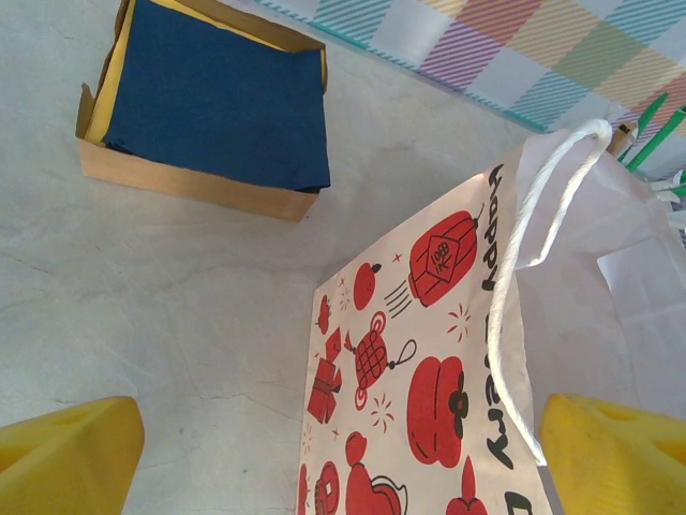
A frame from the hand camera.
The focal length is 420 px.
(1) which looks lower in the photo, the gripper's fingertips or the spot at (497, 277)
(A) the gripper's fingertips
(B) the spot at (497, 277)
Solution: (A)
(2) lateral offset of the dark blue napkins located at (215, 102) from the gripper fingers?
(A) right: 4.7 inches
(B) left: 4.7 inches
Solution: (B)
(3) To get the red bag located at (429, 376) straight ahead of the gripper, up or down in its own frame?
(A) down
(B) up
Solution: (A)
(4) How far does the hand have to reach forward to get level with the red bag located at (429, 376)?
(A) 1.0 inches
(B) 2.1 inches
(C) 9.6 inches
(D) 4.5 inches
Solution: (D)
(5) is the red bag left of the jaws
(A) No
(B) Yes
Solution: (A)
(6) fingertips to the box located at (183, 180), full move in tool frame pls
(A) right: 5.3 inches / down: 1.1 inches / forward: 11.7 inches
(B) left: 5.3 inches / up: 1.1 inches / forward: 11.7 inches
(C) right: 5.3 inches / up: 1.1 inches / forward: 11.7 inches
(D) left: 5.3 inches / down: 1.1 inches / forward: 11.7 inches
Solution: (D)
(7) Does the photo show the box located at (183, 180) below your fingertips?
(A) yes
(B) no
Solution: (B)
